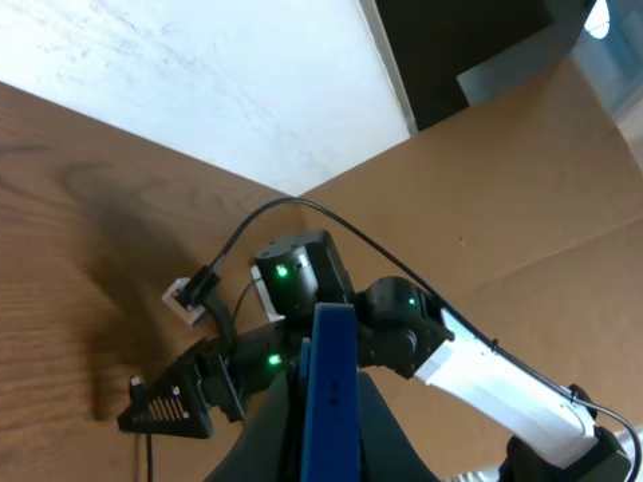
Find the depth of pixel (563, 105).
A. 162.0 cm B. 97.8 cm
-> B
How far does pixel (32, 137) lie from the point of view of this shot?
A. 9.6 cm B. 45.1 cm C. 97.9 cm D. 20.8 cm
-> B
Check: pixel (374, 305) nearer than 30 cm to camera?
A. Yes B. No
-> B
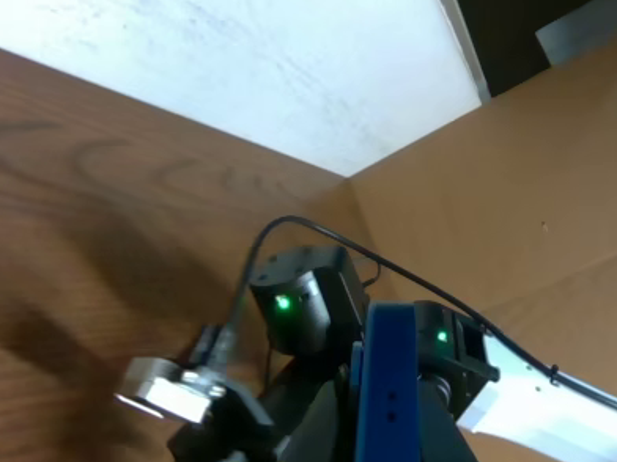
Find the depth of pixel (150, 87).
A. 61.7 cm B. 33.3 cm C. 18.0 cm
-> A
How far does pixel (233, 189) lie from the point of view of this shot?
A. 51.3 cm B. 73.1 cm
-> B
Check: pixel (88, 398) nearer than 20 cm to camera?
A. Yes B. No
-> B
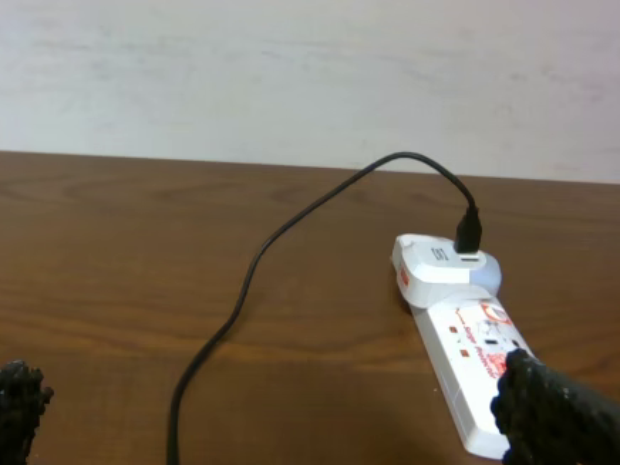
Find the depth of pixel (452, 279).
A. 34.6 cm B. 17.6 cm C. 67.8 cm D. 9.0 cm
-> A
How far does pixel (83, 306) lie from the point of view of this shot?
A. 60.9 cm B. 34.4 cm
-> B
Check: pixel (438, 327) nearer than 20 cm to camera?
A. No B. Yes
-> A
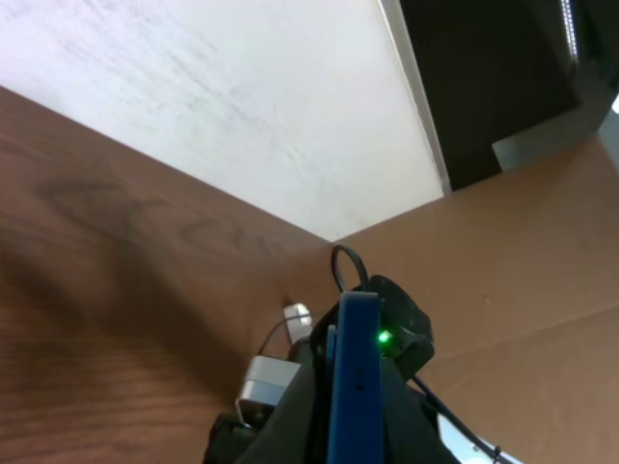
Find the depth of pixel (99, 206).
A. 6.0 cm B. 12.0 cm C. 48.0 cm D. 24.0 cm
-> C
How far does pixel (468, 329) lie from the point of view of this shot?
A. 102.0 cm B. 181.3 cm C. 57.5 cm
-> A
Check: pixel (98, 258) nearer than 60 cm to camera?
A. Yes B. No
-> A
